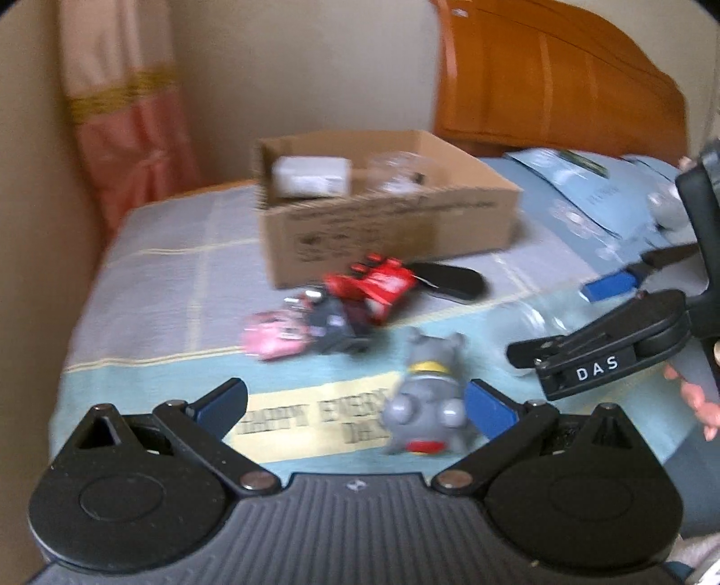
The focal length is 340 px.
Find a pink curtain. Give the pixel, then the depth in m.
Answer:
(126, 131), 0.460 m

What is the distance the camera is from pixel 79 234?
0.495 m

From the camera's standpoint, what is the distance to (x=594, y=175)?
2.223 feet

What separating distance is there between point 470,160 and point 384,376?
0.283 meters

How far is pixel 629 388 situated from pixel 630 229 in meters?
0.624

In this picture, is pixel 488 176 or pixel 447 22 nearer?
pixel 488 176

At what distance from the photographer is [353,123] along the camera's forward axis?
0.912 metres

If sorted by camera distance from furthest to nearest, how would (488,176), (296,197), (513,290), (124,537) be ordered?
(296,197) > (488,176) > (513,290) > (124,537)

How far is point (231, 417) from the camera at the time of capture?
0.113 metres

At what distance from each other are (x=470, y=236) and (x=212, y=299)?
0.817ft

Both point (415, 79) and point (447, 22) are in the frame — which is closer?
point (447, 22)

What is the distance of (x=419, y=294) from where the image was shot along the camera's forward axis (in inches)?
11.39

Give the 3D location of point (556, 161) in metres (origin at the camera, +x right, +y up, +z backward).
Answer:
(0.542, 0.380, -0.731)

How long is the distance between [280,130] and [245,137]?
0.103 meters

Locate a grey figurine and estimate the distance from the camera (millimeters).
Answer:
(428, 396), 171 millimeters

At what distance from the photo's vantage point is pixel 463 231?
0.999ft

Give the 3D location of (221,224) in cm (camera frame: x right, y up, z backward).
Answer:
(-16.2, 9.3, -37.2)

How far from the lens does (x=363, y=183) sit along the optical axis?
43.0cm

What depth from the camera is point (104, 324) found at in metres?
0.242
